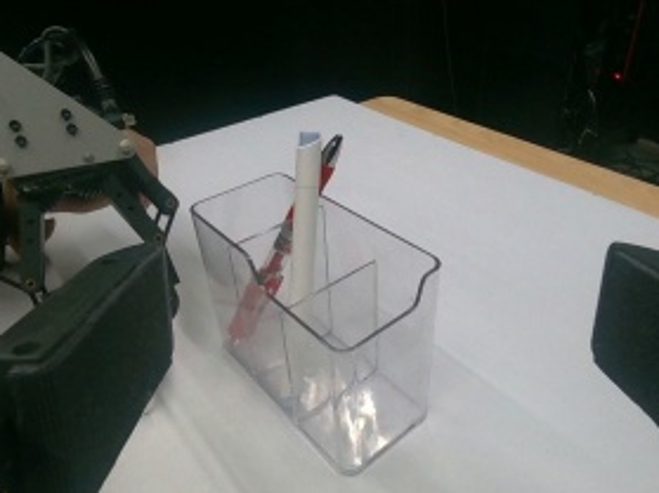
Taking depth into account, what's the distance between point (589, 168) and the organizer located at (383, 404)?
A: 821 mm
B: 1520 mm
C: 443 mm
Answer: C
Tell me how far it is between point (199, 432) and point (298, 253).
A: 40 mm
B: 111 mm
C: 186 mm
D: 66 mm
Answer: B
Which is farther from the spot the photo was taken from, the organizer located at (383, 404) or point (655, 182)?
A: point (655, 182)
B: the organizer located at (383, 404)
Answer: A
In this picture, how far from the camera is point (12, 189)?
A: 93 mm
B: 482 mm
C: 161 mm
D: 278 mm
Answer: D
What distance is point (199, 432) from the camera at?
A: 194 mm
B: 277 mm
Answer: B
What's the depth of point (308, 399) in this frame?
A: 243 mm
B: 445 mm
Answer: A
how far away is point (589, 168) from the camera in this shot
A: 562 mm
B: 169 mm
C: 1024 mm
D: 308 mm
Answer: A
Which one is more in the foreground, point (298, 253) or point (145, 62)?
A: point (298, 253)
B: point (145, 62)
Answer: A
